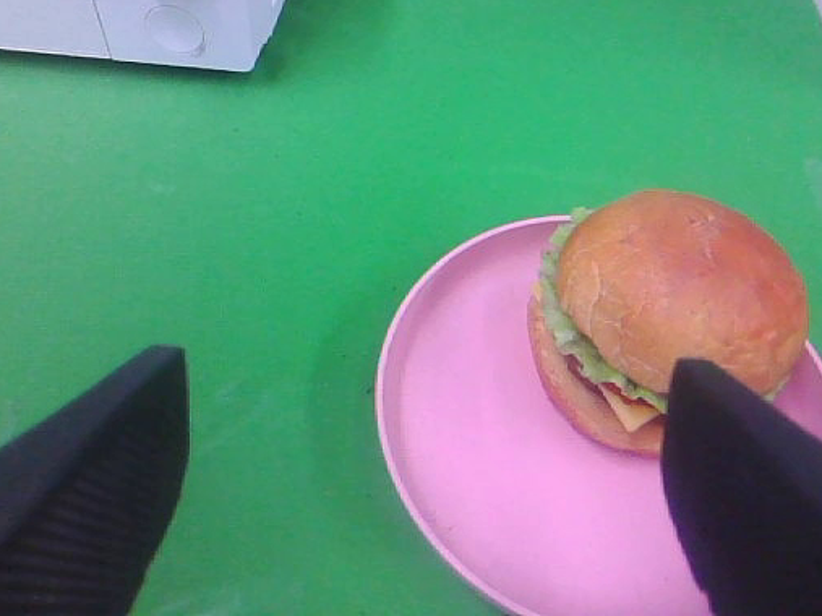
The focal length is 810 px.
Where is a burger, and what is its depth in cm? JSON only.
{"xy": [667, 308], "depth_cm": 31.1}
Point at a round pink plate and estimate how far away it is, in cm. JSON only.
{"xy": [469, 461], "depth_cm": 36.6}
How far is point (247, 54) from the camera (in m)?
0.506
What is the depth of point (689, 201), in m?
0.341
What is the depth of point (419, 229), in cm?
45.8
